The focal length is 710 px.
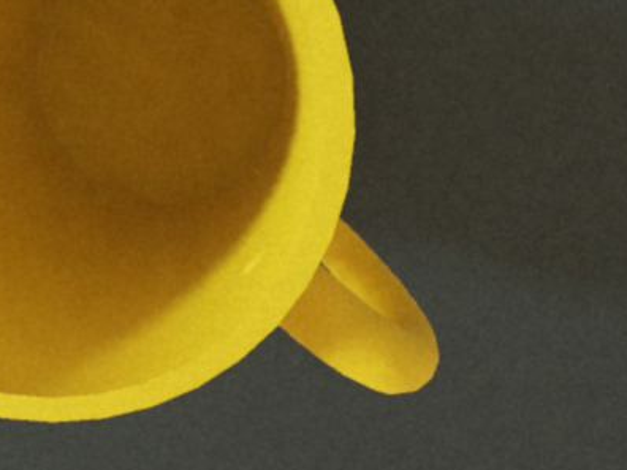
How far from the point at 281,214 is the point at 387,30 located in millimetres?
92

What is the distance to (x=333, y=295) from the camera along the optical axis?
0.309 feet

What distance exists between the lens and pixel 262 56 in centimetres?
17.1

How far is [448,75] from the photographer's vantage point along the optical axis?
0.179 metres

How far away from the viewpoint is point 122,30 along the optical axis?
0.547 feet

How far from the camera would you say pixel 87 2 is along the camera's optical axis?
0.165m

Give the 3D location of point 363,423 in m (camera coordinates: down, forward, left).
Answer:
(0.053, 0.203, -0.014)

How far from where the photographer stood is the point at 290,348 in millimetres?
195

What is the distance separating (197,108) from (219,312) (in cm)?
9.5

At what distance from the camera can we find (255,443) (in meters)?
0.202

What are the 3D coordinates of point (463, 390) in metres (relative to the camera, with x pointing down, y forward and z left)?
(0.043, 0.202, -0.042)

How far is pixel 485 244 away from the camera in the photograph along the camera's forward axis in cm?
19.1
